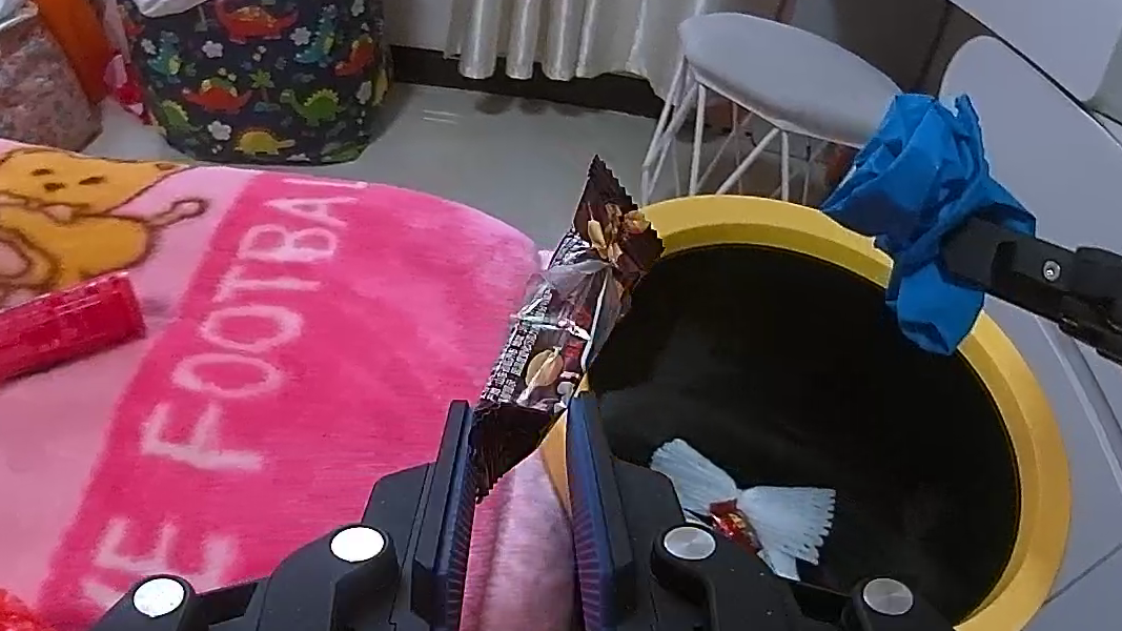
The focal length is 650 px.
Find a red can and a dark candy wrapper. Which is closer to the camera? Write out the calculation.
Red can: pixel (92, 318), depth: about 23.3 cm
Dark candy wrapper: pixel (570, 308), depth: about 13.1 cm
Depths: 13.1 < 23.3
Answer: dark candy wrapper
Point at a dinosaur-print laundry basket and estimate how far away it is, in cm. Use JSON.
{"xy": [279, 72], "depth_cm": 103.7}
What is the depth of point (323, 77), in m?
1.092
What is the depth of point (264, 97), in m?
1.066
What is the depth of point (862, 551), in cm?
34.4
